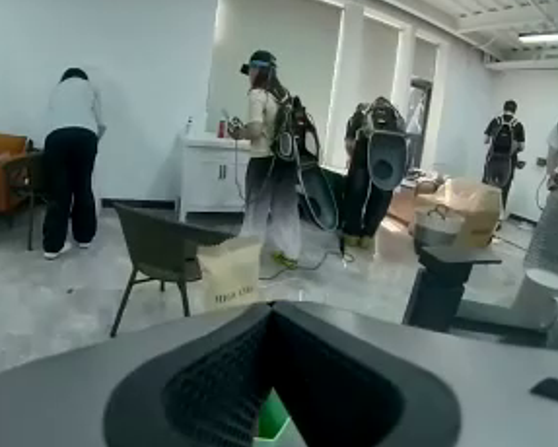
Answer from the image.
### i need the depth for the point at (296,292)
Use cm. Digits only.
187.4

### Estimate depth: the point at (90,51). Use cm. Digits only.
199.5

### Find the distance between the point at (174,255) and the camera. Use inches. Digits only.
42.9

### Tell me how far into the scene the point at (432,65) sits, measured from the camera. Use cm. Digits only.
374.1

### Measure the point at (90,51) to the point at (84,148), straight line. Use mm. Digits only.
1210

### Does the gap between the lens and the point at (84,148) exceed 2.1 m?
No.

